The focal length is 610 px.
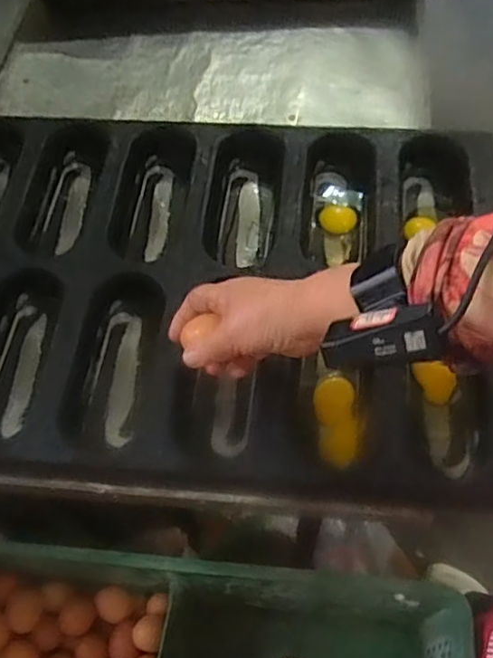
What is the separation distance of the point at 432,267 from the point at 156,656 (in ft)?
1.875

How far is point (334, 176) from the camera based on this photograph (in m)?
0.690

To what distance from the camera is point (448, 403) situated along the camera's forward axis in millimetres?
525

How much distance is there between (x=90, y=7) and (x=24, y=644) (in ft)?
2.768

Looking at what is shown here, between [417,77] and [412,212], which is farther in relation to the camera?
[417,77]

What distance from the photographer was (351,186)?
0.703m

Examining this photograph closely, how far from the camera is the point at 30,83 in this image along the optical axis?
81.8 cm

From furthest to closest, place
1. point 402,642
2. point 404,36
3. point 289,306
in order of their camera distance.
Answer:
point 404,36
point 402,642
point 289,306

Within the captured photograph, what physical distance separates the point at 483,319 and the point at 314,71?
55.5cm

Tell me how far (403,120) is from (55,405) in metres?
0.521

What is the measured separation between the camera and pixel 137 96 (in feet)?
2.602

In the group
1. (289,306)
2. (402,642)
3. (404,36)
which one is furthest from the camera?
(404,36)

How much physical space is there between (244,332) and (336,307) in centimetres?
7.1

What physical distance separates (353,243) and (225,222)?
0.447 ft

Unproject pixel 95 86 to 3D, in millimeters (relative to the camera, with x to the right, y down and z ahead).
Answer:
(-187, -297, 806)

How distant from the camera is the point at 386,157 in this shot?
0.676m

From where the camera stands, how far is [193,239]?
609mm

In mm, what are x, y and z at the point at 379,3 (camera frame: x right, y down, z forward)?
(186, -445, 898)

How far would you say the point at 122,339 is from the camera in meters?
0.602

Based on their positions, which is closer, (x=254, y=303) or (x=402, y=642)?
(x=254, y=303)

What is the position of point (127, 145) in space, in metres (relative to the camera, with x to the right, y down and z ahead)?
(-0.127, -0.195, 0.693)

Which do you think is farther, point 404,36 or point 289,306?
point 404,36

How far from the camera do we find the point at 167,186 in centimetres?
70.4
